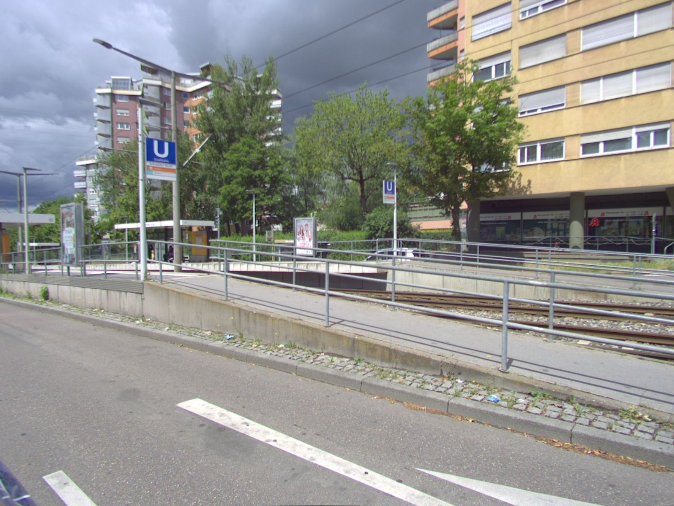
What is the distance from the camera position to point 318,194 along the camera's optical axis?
64.2m

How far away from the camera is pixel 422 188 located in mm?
25594

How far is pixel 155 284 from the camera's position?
28.8 feet

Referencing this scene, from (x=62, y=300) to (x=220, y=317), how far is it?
28.1 ft

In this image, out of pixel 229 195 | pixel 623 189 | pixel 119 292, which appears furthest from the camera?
pixel 229 195

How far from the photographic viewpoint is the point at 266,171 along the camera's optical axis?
53094mm

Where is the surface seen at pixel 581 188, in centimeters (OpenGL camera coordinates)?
(1316, 337, -2319)

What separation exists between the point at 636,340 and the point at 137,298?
9688 mm

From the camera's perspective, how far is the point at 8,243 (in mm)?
19359

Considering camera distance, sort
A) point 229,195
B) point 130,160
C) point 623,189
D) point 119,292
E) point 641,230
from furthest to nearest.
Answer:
1. point 130,160
2. point 229,195
3. point 641,230
4. point 623,189
5. point 119,292

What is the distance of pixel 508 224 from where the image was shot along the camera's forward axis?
29490 millimetres

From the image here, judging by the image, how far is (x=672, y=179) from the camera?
2065 centimetres

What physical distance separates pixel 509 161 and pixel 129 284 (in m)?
19.4

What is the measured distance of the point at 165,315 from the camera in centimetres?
839

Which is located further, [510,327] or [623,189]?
[623,189]

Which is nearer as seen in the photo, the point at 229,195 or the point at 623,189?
the point at 623,189

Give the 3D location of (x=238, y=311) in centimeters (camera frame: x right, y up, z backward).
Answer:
(-163, -95, -689)

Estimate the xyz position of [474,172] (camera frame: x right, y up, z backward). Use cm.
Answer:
(759, 433, -2359)

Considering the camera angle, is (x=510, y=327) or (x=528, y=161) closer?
(x=510, y=327)

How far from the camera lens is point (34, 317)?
436 inches

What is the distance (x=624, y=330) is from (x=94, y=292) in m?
11.9

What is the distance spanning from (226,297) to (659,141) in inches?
919

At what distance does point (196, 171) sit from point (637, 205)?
4201cm
